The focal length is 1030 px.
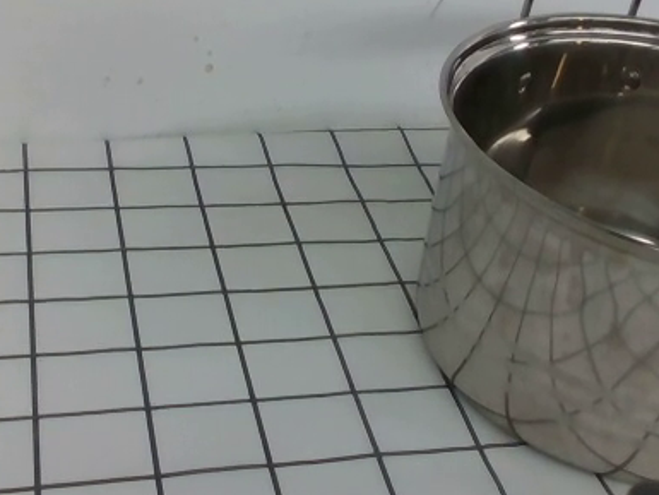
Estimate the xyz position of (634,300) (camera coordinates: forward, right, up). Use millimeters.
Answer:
(404, 118, -21)

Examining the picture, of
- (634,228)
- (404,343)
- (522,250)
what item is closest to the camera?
(522,250)

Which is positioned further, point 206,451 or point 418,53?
point 418,53

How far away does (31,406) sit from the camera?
45.8 centimetres

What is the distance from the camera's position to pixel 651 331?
41.1 cm

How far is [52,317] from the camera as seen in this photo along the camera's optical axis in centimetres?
50.7

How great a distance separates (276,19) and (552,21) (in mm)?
172

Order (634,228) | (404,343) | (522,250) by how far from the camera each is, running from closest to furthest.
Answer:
(522,250)
(404,343)
(634,228)

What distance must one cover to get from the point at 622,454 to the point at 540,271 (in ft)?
0.322

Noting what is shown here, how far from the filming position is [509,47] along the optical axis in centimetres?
54.1

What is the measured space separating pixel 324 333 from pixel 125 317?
0.100m

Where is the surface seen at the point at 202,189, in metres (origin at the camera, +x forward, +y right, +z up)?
(0.615, -0.075, 0.035)

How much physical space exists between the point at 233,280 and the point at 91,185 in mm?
116

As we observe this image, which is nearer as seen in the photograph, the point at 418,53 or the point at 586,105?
the point at 586,105

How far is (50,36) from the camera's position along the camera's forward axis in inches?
23.60

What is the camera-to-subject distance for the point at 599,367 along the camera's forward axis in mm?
431

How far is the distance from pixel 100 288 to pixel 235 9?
20.0 centimetres

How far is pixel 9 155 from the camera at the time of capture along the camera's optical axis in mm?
619

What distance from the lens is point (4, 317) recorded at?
503mm

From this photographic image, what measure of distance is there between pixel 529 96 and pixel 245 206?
17.2 centimetres

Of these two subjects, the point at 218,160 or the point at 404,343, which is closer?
the point at 404,343

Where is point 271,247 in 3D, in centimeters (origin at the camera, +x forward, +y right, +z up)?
(57.7, -3.3, 0.0)

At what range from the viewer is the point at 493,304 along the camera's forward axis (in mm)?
452
